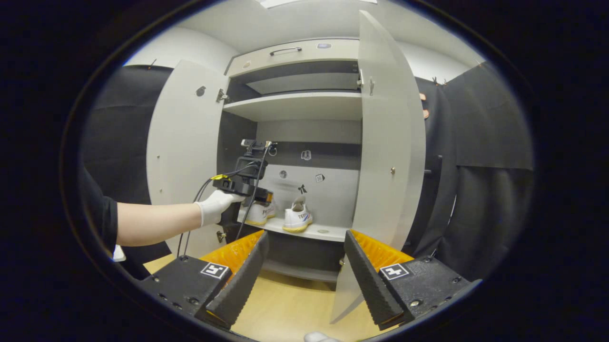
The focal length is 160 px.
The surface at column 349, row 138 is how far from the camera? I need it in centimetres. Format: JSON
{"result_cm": 61.4}

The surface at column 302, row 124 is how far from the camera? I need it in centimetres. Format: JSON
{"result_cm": 66.0}

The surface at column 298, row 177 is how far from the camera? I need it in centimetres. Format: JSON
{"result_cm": 69.1}

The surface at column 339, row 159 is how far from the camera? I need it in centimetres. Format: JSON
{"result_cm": 63.6}

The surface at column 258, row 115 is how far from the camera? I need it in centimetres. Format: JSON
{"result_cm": 57.0}

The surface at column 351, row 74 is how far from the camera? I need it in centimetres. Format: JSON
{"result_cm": 42.4}

